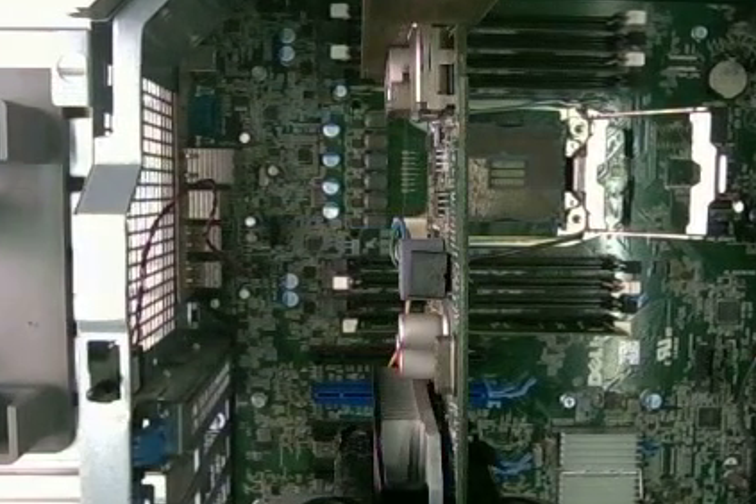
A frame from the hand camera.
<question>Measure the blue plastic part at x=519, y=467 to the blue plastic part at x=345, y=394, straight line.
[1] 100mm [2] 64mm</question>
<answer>1</answer>
